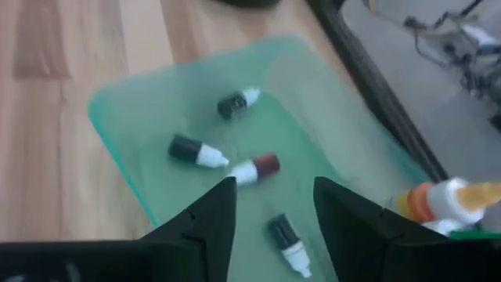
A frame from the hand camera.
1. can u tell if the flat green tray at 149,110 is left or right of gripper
Left.
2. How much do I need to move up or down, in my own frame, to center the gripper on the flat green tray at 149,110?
0.3 centimeters up.
